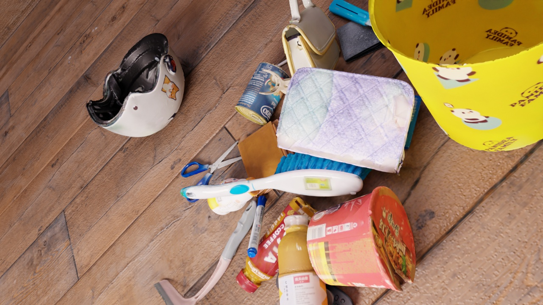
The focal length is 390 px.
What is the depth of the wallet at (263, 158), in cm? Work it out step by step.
Edge pixels: (252, 133), (270, 190)
True span across the line of sight: about 11.7 cm
Span in pixels = sqrt((270 - 252)^2 + (190 - 133)^2) = 60 px
Depth = focal length * true span / span in pixels = 390 * 11.7 / 60 = 76.0 cm
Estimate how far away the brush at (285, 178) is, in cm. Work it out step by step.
Edge pixels: (183, 188), (363, 184)
True span across the line of sight: about 30.4 cm
Span in pixels = sqrt((363 - 183)^2 + (188 - 184)^2) = 180 px
Depth = focal length * true span / span in pixels = 390 * 30.4 / 180 = 65.9 cm
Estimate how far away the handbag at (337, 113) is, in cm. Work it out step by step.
Edge pixels: (282, 103), (408, 128)
True span across the line of sight: about 19.7 cm
Span in pixels = sqrt((408 - 282)^2 + (128 - 103)^2) = 128 px
Depth = focal length * true span / span in pixels = 390 * 19.7 / 128 = 60.0 cm
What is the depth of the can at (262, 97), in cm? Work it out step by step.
Edge pixels: (279, 66), (249, 120)
True span across the line of sight: about 12.7 cm
Span in pixels = sqrt((279 - 249)^2 + (120 - 66)^2) = 62 px
Depth = focal length * true span / span in pixels = 390 * 12.7 / 62 = 79.9 cm
